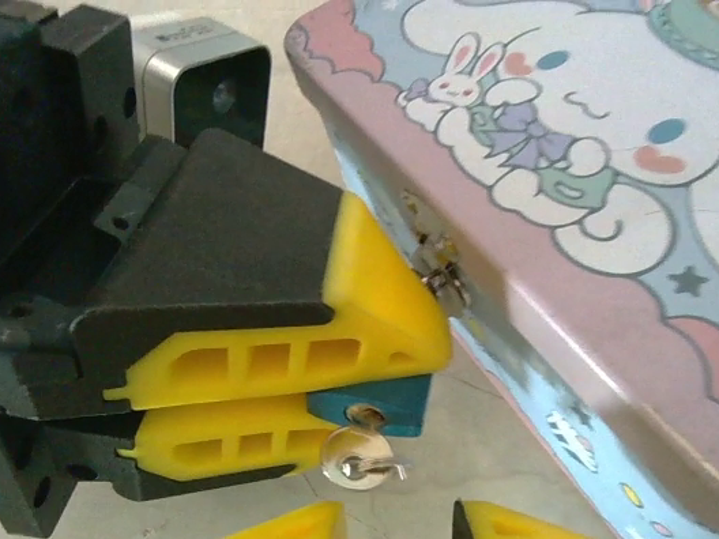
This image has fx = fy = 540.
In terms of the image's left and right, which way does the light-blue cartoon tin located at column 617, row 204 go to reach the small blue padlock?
left
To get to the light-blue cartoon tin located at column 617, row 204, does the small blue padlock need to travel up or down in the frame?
up
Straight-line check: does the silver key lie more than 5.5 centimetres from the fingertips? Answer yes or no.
no
